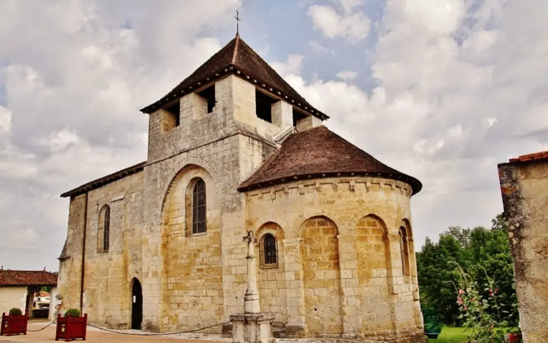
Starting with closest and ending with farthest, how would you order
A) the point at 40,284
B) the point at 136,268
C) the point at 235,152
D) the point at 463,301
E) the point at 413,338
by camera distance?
the point at 463,301
the point at 413,338
the point at 235,152
the point at 136,268
the point at 40,284

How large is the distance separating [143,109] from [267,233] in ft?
28.6

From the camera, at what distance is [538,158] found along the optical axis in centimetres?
564

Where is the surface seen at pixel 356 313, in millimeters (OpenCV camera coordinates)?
(2317, 3995, 11875)

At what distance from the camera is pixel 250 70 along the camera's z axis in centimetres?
1650

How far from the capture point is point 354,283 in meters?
12.1

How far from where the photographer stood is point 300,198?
13.0 metres

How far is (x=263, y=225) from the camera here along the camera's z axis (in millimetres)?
13633

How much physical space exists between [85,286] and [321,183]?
1435 centimetres

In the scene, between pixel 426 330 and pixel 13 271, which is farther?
pixel 13 271

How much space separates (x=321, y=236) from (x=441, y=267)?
2075 centimetres

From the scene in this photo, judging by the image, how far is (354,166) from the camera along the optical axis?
12891 millimetres

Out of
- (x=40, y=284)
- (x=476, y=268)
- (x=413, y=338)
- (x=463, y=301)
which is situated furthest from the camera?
(x=40, y=284)

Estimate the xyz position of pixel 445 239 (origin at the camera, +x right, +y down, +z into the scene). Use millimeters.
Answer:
(13039, 5153, 32188)

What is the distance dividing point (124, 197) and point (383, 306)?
12.6 meters

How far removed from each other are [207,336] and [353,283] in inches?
205

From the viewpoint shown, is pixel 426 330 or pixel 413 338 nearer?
pixel 413 338

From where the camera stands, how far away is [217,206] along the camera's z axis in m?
15.1

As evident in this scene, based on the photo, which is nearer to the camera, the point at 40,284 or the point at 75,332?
the point at 75,332

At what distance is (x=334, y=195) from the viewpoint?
12758 millimetres

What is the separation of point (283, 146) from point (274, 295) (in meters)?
5.76

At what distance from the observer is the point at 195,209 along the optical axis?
16.2 metres

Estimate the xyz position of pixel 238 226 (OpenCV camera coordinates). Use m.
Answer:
(-1.17, 1.82, 13.97)
